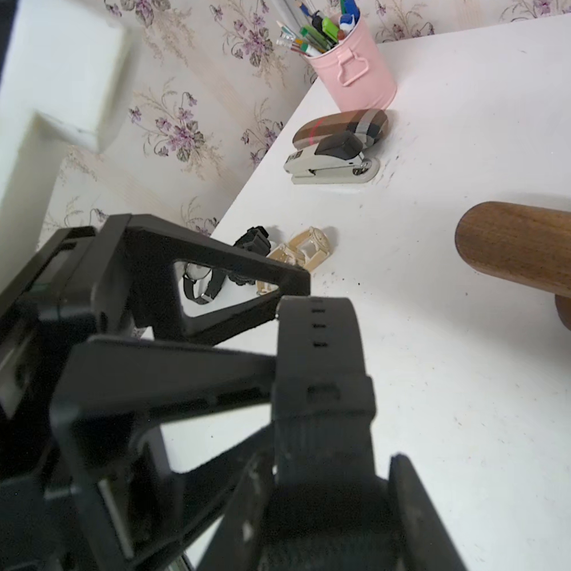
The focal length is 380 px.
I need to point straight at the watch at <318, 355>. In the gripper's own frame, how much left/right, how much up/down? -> left by 0.1 inches / up by 0.8 inches
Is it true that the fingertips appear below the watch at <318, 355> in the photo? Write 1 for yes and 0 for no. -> 1
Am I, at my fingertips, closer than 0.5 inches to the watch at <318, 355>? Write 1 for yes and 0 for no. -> 0
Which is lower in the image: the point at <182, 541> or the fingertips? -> the point at <182, 541>
